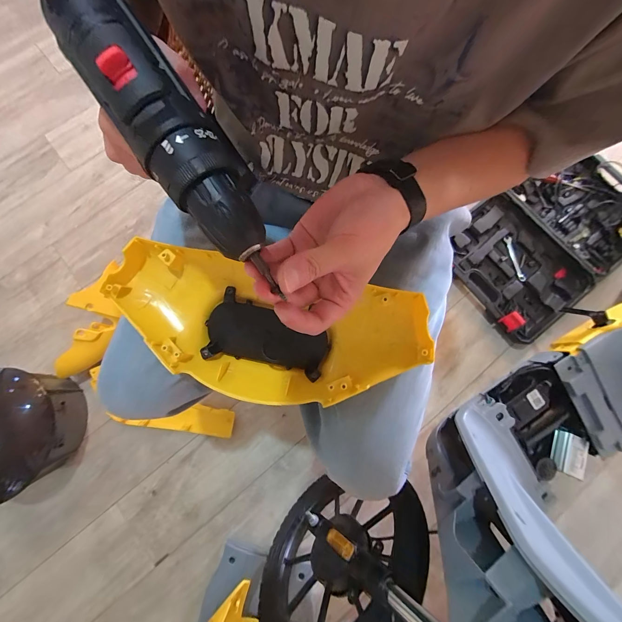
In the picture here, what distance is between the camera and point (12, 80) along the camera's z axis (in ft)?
3.556

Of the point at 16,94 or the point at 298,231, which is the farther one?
the point at 16,94

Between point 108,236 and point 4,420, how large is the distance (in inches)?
22.74

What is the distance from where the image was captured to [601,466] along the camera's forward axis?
0.751 m

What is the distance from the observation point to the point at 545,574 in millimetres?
248

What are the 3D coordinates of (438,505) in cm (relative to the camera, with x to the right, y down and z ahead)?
(18.5, 28.2, 40.1)

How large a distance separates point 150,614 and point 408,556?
2.312 ft

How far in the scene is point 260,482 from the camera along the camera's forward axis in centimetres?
76.7

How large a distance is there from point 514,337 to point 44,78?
6.372 ft

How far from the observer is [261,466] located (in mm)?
772

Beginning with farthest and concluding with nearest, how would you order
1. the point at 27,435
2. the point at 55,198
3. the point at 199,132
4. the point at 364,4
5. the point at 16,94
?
the point at 16,94 > the point at 55,198 > the point at 27,435 > the point at 364,4 > the point at 199,132

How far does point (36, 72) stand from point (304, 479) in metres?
1.799

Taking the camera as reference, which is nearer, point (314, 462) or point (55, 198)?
point (314, 462)

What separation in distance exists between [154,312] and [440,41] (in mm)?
382

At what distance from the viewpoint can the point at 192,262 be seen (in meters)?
0.343

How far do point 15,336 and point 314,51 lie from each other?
113.3cm

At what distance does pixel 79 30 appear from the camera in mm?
150

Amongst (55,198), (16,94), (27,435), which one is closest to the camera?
(27,435)

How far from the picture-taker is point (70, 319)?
0.868 meters

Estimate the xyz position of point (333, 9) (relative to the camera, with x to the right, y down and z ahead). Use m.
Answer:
(0.015, -0.204, 0.187)

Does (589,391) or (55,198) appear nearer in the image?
(589,391)

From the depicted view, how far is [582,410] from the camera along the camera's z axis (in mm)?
552

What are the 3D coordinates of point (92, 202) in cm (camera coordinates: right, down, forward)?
(-75.4, -37.4, 95.4)
